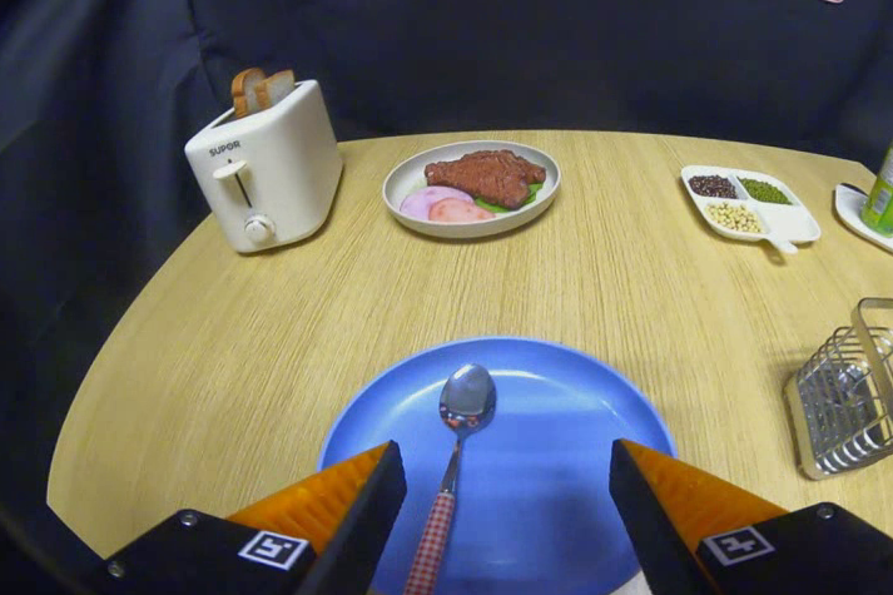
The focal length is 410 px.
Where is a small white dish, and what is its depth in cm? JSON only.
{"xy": [405, 181], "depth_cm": 46.1}
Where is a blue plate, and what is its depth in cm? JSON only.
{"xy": [539, 556], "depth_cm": 17.5}
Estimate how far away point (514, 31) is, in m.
0.533
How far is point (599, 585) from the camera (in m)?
0.151
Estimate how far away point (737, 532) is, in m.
0.066
